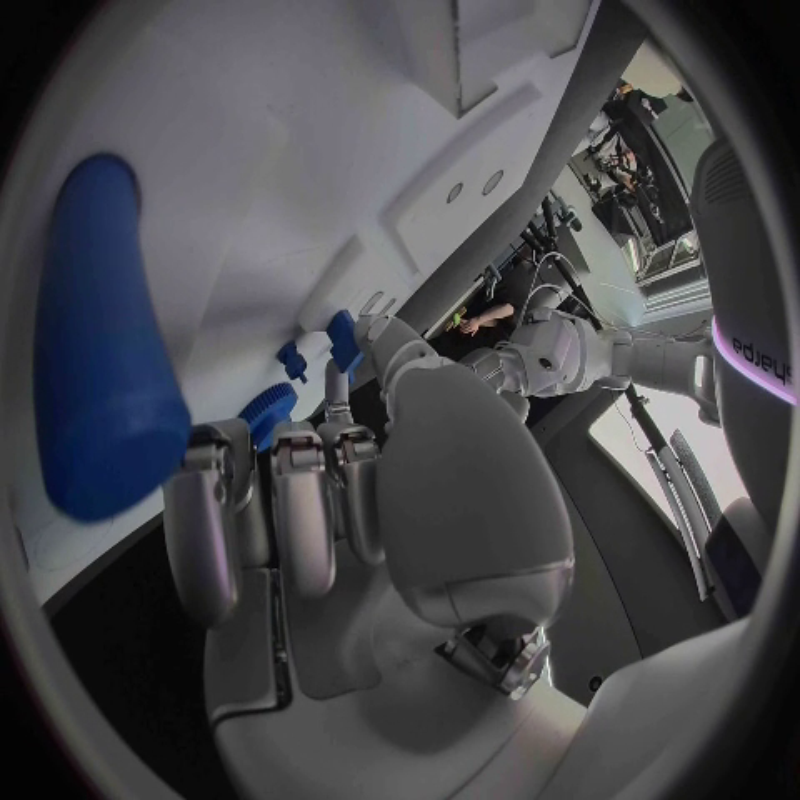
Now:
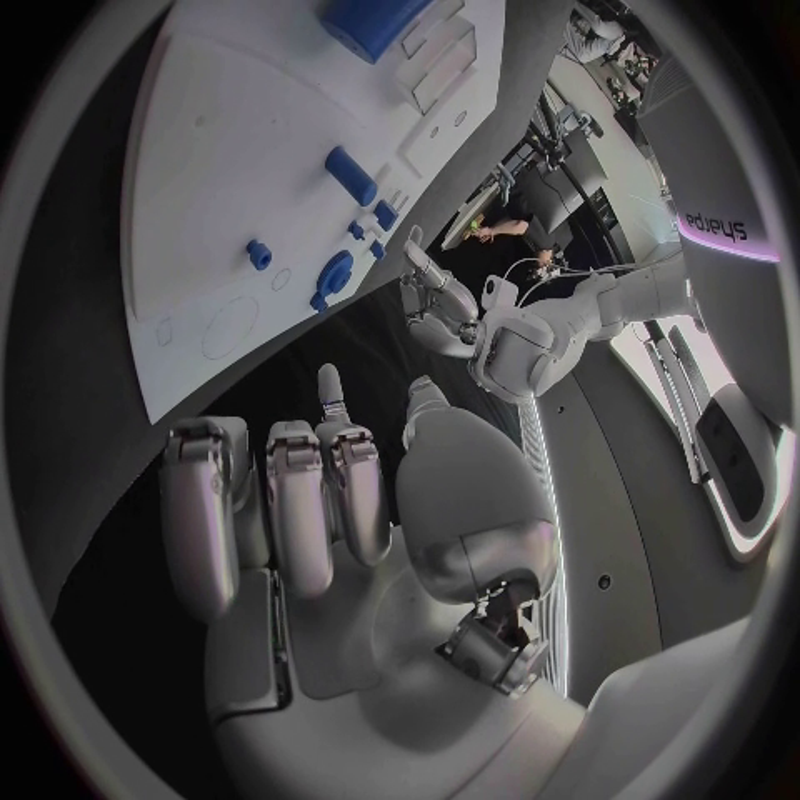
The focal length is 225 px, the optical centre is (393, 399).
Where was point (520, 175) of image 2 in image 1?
[506, 272]
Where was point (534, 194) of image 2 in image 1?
[518, 289]
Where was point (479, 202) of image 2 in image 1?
[464, 296]
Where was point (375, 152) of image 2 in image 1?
[325, 203]
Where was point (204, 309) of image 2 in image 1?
out of view
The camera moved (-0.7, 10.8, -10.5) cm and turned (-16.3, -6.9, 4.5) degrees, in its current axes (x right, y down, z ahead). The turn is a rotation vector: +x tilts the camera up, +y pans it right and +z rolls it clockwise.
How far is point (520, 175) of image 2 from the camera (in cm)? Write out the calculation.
Match in image 1: (506, 272)
Lens distortion: too large to triangulate
Depth ≈ 119.3 cm
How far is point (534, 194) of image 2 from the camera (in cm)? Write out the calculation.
Match in image 1: (518, 289)
Lens distortion: too large to triangulate
Depth ≈ 117.4 cm
